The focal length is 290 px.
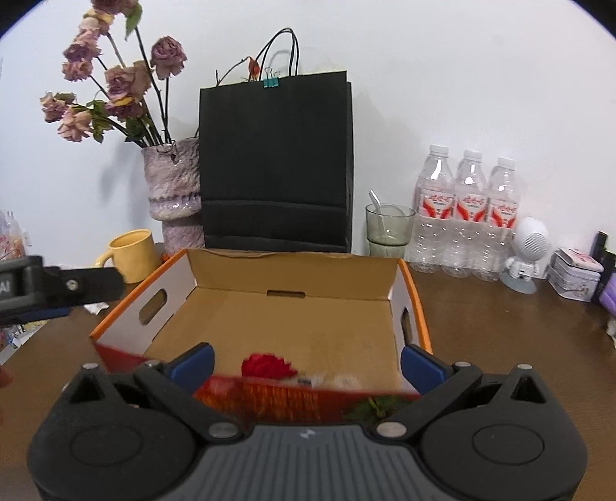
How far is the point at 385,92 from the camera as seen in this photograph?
1.339ft

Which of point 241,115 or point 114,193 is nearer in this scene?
point 241,115

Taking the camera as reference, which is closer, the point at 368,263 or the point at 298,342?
the point at 298,342

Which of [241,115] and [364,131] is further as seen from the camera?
[364,131]

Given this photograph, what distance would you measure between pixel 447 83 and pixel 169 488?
22.16 inches

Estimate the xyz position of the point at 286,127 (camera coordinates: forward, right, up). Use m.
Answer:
(0.382, -0.034, 0.221)

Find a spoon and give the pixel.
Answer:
[376, 202]

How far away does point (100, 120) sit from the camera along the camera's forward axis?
363mm

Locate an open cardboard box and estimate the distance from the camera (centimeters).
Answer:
(292,273), 41.6 centimeters

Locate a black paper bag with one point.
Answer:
[275, 162]

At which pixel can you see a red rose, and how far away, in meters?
[267,365], 0.249 meters

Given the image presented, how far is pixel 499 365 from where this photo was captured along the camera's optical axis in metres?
0.286

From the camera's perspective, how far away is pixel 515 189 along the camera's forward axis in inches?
15.02

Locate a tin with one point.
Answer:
[575, 278]

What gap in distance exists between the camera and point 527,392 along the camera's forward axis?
66 mm

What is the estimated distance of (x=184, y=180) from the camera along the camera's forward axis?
0.470 meters

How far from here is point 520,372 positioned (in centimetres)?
7.2

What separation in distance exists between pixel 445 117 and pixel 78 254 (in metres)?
1.215

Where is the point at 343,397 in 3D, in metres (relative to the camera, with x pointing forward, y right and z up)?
(0.197, 0.025, -0.088)

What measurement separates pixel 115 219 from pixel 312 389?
803mm

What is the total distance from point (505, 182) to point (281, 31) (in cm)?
46.7

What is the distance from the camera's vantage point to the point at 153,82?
0.329 meters
